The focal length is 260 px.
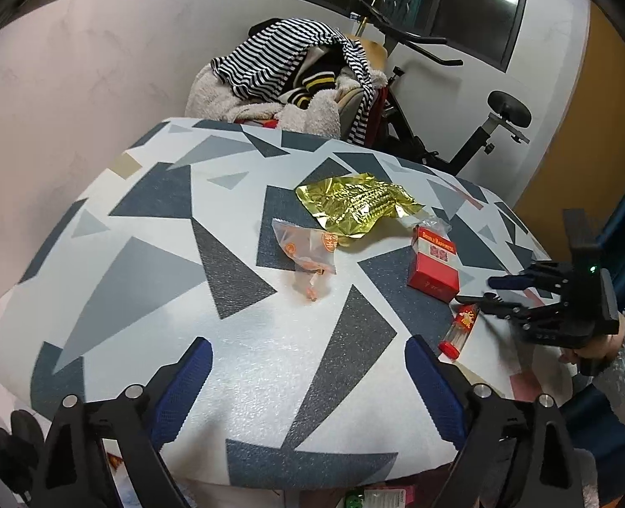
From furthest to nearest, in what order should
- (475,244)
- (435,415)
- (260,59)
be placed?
1. (260,59)
2. (475,244)
3. (435,415)

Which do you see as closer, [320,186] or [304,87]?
[320,186]

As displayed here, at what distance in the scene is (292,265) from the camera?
0.245m

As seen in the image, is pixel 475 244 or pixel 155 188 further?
pixel 475 244

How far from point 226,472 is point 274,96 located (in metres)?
0.903

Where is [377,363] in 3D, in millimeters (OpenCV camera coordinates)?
(53, 87, 190)

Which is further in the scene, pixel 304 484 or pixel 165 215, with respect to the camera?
pixel 165 215

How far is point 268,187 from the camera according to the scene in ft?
1.103

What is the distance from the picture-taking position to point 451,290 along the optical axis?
244 millimetres

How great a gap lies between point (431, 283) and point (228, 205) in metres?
0.243

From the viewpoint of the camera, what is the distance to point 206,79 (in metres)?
0.685

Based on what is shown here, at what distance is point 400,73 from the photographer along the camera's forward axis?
919 mm

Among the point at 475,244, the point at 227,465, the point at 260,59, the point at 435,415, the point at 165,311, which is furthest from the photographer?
the point at 260,59

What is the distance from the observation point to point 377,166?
487 mm

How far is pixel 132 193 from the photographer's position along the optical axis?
0.883 feet

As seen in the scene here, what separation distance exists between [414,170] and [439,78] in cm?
98.2

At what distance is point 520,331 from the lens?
24.8 centimetres

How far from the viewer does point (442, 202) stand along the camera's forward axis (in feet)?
1.452

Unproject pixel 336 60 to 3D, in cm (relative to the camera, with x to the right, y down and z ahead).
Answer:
(7.9, -62.1, 65.7)

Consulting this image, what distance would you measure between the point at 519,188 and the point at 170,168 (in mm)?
1412

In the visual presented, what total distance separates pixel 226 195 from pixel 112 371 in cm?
23.7

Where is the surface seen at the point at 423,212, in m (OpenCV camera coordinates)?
(0.180, -0.068, 0.390)

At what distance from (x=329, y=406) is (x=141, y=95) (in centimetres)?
104.9
